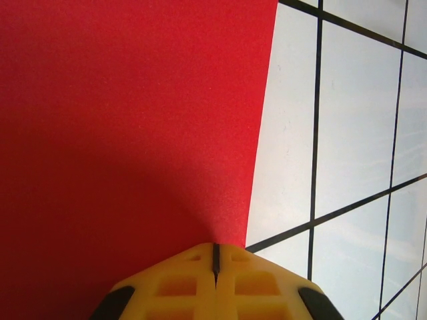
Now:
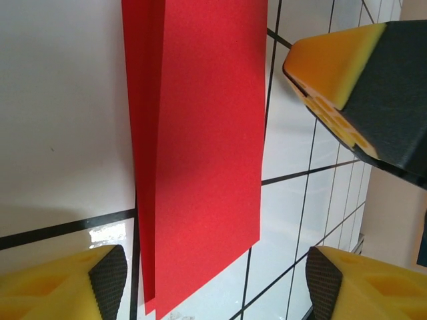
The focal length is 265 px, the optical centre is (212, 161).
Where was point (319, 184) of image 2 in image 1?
[407, 202]
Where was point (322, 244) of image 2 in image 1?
[420, 277]
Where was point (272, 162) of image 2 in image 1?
[332, 190]
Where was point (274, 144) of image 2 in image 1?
[332, 165]
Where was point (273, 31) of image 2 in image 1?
[315, 5]
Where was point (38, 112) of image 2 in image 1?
out of view
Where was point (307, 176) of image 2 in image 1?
[388, 196]
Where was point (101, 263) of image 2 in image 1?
on the gripper
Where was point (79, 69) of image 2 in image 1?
out of view
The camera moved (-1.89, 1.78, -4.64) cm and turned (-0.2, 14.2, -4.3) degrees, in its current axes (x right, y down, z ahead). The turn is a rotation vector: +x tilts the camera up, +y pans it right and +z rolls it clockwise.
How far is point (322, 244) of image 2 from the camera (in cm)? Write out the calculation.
In image 1: (420, 277)
Lens distortion: small
Without the rotation = (420, 277) rotated by (0.2, -14.2, 4.3) degrees = (322, 271)
Shift in y = 271 - 244 = 27 px
Pixels from centre = 271 - 161 = 110 px
Depth = (focal length * move down - pixels from centre * move ahead) / shift = (265 * 1.78 - 110 * (-4.64)) / 27 = (471.7 - (-510.4)) / 27 = 982.1 / 27 = 36.4 cm
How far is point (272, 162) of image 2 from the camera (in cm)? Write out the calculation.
In image 1: (332, 190)
Lens distortion: small
Without the rotation = (332, 190) rotated by (0.2, -14.2, 4.3) degrees = (257, 193)
Shift in y = 193 - 162 = 31 px
Pixels from centre = 193 - 161 = 32 px
Depth = (focal length * move down - pixels from centre * move ahead) / shift = (265 * 1.78 - 32 * (-4.64)) / 31 = (471.7 - (-148.48)) / 31 = 620.18 / 31 = 20.0 cm
